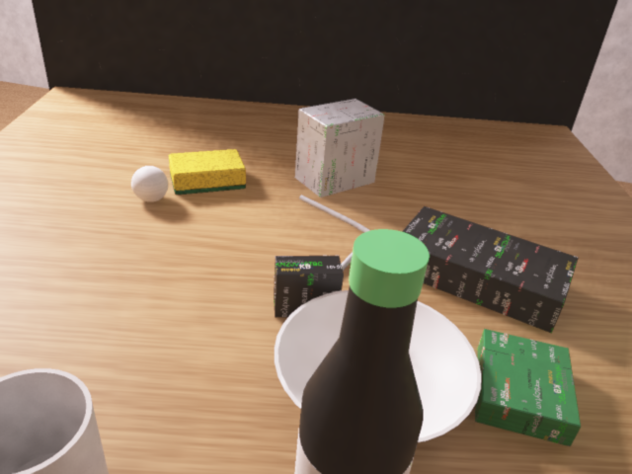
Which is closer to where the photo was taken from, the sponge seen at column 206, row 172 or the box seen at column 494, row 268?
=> The box is in front.
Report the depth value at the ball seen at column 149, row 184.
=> It's roughly 64.5 cm from the lens.
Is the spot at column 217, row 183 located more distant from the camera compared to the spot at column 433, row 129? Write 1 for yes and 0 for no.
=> 0
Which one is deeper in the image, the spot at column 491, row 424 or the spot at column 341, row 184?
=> The spot at column 341, row 184 sits farther back.
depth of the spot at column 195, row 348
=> The spot at column 195, row 348 sits about 48.0 cm away.
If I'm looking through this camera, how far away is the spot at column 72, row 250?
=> Looks like 58.2 cm.
